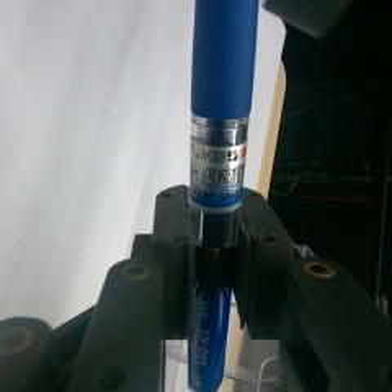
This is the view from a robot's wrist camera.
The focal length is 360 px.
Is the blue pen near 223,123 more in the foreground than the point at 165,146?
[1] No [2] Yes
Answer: [2] Yes
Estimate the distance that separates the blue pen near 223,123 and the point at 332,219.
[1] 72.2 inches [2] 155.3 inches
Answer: [1] 72.2 inches
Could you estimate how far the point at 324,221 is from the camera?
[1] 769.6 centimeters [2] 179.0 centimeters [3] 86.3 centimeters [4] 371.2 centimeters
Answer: [2] 179.0 centimeters
